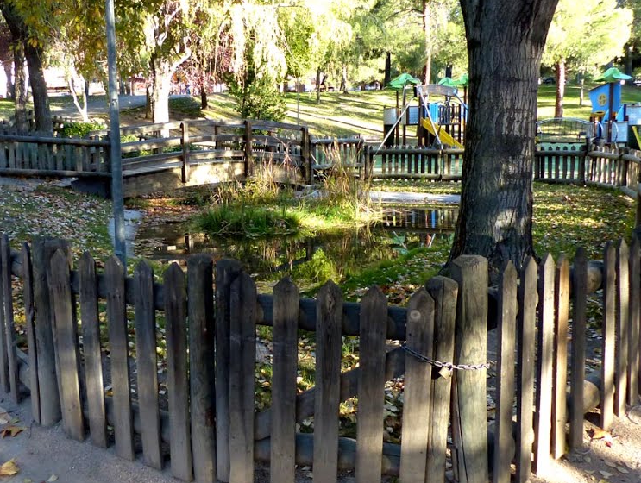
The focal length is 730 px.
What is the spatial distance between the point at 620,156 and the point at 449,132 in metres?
11.6

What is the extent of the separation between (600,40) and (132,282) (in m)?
37.9

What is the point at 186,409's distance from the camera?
3544mm

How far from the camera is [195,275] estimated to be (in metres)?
3.38

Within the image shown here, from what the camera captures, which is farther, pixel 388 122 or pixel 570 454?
pixel 388 122

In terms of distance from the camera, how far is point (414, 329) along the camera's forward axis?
3141 mm

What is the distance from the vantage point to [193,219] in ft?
44.8

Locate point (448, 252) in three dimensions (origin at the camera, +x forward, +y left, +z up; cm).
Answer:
(923, -159, -13)

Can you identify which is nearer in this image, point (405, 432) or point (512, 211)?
point (405, 432)

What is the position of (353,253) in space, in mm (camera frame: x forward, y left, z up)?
(10535, -467, -166)

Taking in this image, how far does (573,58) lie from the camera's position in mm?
40745

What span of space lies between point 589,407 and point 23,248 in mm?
3271

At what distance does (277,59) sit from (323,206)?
13.5m

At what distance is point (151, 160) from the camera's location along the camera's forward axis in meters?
17.5

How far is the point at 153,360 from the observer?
361 centimetres

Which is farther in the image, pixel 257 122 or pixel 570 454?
pixel 257 122

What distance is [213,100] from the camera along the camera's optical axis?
43139mm

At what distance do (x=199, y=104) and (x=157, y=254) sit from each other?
31741 millimetres

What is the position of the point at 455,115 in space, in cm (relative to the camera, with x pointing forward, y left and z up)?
(2949, -541, 506)

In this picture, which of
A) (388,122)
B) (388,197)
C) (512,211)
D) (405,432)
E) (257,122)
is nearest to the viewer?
(405,432)

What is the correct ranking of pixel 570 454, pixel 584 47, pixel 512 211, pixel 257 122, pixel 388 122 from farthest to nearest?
pixel 584 47 → pixel 388 122 → pixel 257 122 → pixel 512 211 → pixel 570 454

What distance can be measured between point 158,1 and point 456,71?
43.8 metres

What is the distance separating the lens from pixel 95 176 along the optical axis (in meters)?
16.3
